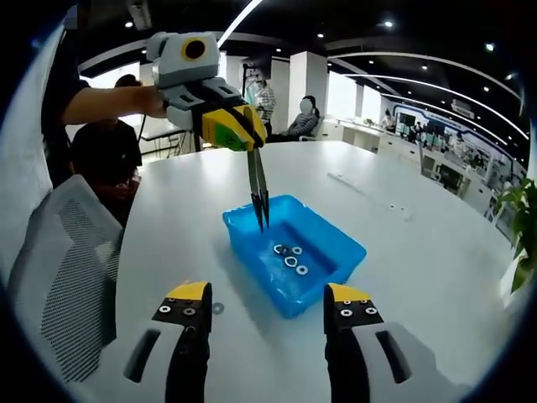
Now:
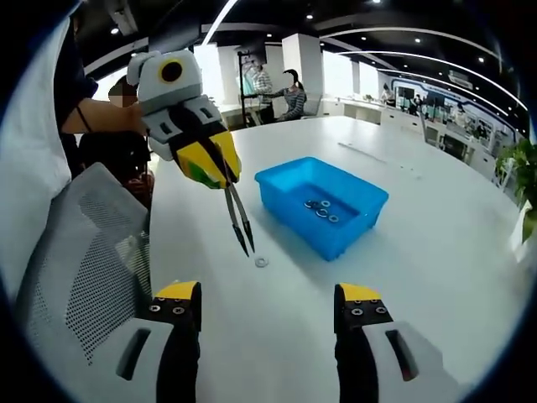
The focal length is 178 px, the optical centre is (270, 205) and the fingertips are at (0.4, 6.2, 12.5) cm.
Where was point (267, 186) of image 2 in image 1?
[234, 228]
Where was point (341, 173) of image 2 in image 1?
[318, 219]
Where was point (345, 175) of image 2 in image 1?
[322, 222]
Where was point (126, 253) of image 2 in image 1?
[96, 272]
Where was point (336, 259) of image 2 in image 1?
[295, 317]
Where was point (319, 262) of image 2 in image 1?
[277, 317]
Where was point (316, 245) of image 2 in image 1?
[277, 300]
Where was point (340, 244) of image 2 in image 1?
[302, 303]
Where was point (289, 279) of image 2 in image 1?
[243, 332]
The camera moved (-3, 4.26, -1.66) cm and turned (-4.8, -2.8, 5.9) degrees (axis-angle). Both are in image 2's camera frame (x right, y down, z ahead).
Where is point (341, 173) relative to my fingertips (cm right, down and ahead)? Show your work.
Same point in image 1: (318, 219)
Lens distortion: too large to triangulate
Depth by eye ≈ 26.5 cm
Right of the camera ≈ 11.3 cm
Down from the camera ≈ -5.1 cm
Offset = (right, down, depth) − fingertips = (11.3, -5.1, 26.5) − (0.4, 6.2, 12.5) = (10.9, -11.3, 14.0) cm
Between the fingers? no
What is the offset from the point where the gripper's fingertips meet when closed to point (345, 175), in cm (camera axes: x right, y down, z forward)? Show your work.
Same point in image 1: (322, 222)
Lens distortion: too large to triangulate
Depth by eye ≈ 25.8 cm
Right of the camera ≈ 11.8 cm
Down from the camera ≈ -4.8 cm
Offset = (right, down, depth) − fingertips = (11.8, -4.8, 25.8) − (0.4, 6.2, 12.5) = (11.4, -11.0, 13.3) cm
Between the fingers? no
